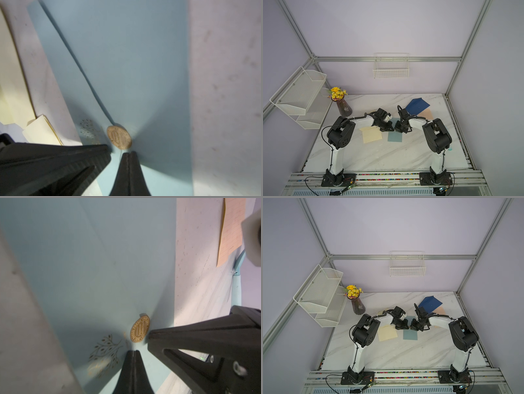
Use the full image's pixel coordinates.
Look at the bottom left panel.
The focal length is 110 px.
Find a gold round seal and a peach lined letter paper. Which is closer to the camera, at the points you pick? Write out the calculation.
Gold round seal: at (139, 329), depth ~ 10.3 cm
Peach lined letter paper: at (231, 228), depth ~ 21.6 cm
Depths: 10.3 < 21.6
Closer to the camera: gold round seal
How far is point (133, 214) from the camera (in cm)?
7.0
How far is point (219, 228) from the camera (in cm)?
17.9
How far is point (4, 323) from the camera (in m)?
0.045
